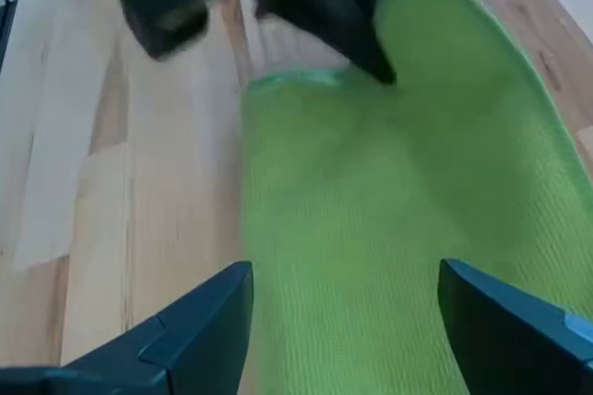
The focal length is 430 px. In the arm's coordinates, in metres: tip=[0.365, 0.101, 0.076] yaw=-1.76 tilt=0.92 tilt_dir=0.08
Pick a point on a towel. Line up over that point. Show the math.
Towel: at (407, 244)
Spot straight below the gripper: (397, 341)
Gap right in the image ≈ 0.008 m
Gap up in the image ≈ 0.041 m
Image right, in the arm's axes = (cos(yaw), sin(yaw)) = (cos(-1.76), sin(-1.76)) = (-0.188, -0.982)
Image up, in the arm's axes = (-sin(yaw), cos(yaw)) = (0.982, -0.188)
Move = gap right × image right + gap up × image up = 0.008 × (-0.188, -0.982) + 0.041 × (0.982, -0.188) = (0.039, -0.016) m
New position = tip + move = (0.365, 0.101) + (0.039, -0.016) = (0.404, 0.085) m
Length of the move = √(0.039² + (-0.016)²) = 0.042 m
Lined up before moving (within 0.02 m)? 0.042 ≥ 0.02, so no
